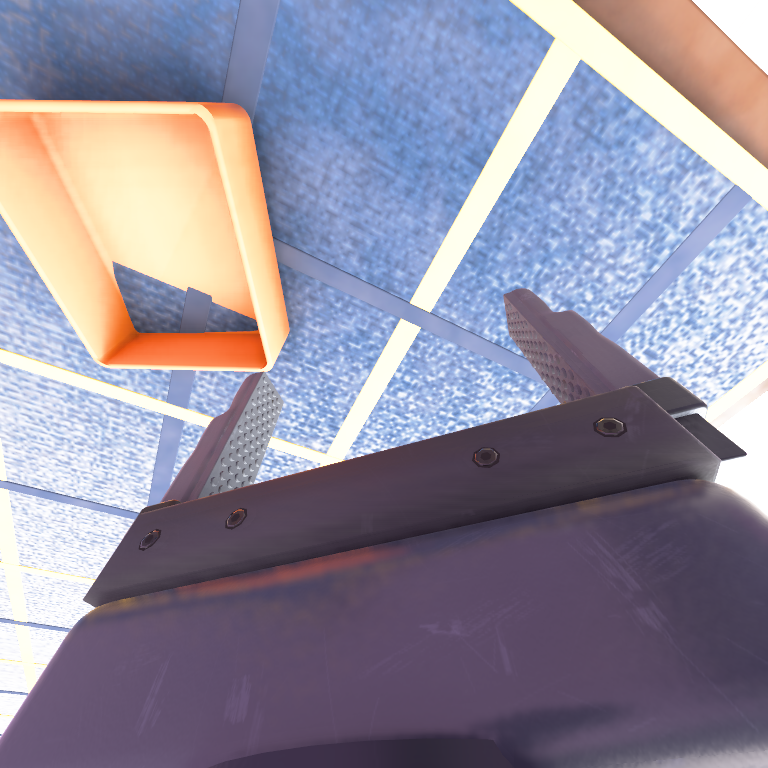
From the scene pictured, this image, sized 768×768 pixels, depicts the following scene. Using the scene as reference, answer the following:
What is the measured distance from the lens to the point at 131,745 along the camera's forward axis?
42mm

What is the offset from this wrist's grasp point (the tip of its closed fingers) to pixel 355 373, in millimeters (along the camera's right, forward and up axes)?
(-23, 128, -5)

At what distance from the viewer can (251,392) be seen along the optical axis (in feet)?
0.47

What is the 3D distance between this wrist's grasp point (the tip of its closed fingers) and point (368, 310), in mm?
107

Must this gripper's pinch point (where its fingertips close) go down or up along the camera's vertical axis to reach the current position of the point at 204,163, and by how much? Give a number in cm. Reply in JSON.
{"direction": "up", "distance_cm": 11.1}

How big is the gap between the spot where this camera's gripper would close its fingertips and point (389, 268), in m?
0.10

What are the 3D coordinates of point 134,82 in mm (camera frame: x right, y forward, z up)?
(-132, 181, 160)

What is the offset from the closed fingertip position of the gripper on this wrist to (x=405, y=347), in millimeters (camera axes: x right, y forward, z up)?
(17, 115, 15)

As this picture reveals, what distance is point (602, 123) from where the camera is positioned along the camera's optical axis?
7.69 inches

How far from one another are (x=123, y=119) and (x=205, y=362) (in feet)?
0.45

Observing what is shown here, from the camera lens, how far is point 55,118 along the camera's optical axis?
18.2cm

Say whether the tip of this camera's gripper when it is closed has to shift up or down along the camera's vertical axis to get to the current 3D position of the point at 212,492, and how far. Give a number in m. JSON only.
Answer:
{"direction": "down", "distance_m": 0.048}

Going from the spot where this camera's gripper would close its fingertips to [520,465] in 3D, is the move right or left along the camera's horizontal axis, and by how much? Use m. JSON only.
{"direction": "right", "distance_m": 0.023}

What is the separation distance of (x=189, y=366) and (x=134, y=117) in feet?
0.45

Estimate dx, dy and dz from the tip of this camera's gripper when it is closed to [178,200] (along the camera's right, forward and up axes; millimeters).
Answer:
(-124, 50, 97)

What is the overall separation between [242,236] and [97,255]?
0.12 meters

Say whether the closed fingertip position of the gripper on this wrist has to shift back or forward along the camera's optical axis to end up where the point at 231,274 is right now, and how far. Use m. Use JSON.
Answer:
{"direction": "forward", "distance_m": 0.079}

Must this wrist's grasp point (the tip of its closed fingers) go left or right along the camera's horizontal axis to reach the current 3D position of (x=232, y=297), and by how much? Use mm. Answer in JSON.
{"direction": "left", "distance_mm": 108}

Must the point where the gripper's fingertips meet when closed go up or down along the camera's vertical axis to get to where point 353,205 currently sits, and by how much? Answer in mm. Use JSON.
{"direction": "up", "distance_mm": 98}

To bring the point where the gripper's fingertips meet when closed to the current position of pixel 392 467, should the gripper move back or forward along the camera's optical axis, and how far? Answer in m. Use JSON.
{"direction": "back", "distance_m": 0.090}
